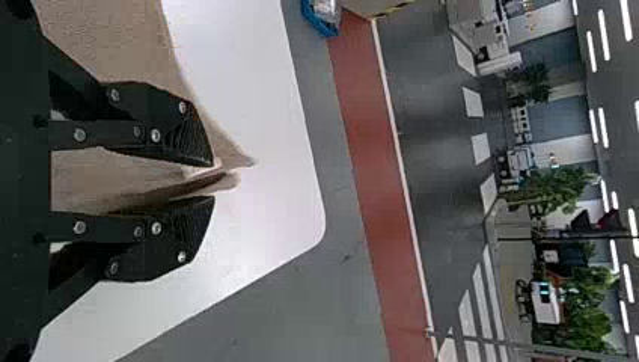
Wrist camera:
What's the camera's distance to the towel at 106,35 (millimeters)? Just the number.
298
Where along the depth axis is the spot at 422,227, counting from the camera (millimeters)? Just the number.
3502
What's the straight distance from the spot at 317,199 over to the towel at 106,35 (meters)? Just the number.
0.329
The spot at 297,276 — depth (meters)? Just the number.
1.774
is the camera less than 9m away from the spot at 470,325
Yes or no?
Yes.
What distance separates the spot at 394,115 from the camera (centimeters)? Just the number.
326.1
